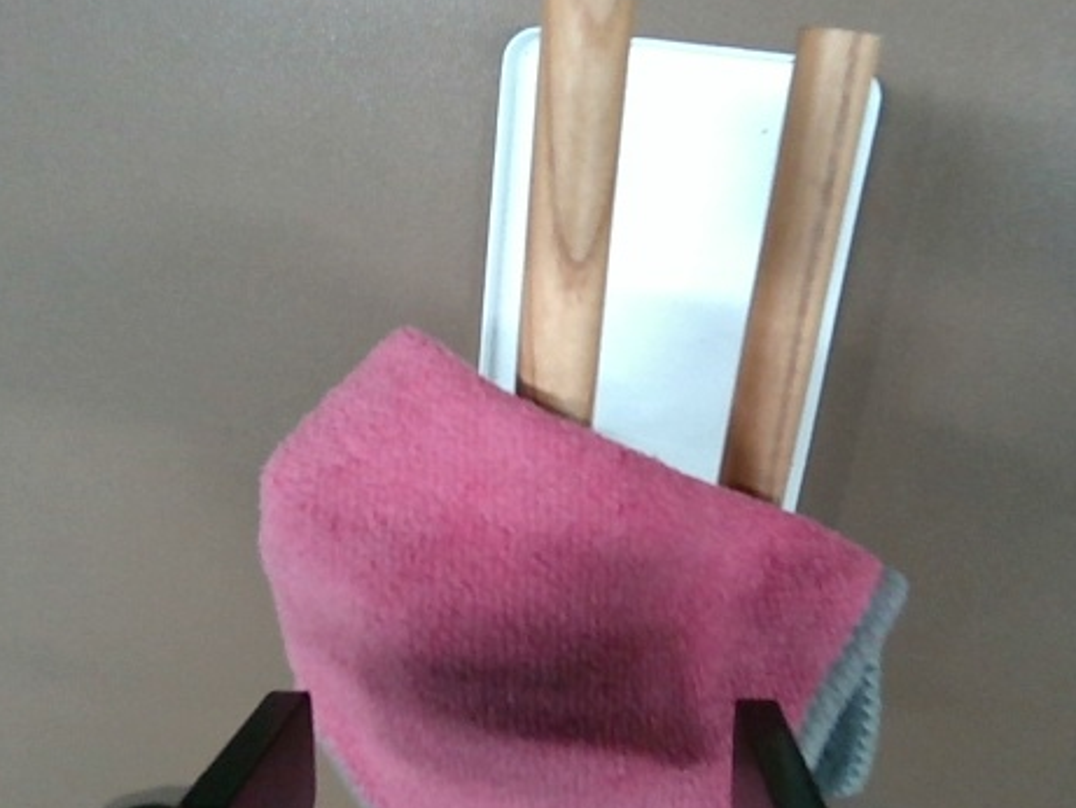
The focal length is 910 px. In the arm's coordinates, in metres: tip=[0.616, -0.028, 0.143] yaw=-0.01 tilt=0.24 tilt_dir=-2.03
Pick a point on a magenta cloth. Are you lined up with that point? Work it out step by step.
Magenta cloth: at (533, 615)
Where the gripper would land: (522, 763)
Error right in the picture ≈ 0.004 m
Error up in the picture ≈ 0.032 m
Picture right, in the arm's axes = (cos(yaw), sin(yaw)) = (cos(-0.01), sin(-0.01)) = (1.000, -0.010)
Picture up, in the arm's axes = (-sin(yaw), cos(yaw)) = (0.010, 1.000)
Move = error right × picture right + error up × picture up = 0.004 × (1.000, -0.010) + 0.032 × (0.010, 1.000) = (0.004, 0.032) m
New position = tip + move = (0.616, -0.028) + (0.004, 0.032) = (0.620, 0.004) m
Length of the move = √(0.004² + 0.032²) = 0.032 m
Lined up (within 0.02 m)? 0.032 ≥ 0.02, so no
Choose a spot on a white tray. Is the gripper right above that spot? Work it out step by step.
White tray: at (703, 106)
Where the gripper would land: (522, 763)
Error right in the picture ≈ 0.034 m
Error up in the picture ≈ 0.115 m
Picture right, in the arm's axes = (cos(yaw), sin(yaw)) = (cos(-0.01), sin(-0.01)) = (1.000, -0.010)
Picture up, in the arm's axes = (-sin(yaw), cos(yaw)) = (0.010, 1.000)
Move = error right × picture right + error up × picture up = 0.034 × (1.000, -0.010) + 0.115 × (0.010, 1.000) = (0.035, 0.115) m
New position = tip + move = (0.616, -0.028) + (0.035, 0.115) = (0.651, 0.087) m
Length of the move = √(0.035² + 0.115²) = 0.120 m
Lined up (within 0.02 m)? 0.120 ≥ 0.02, so no
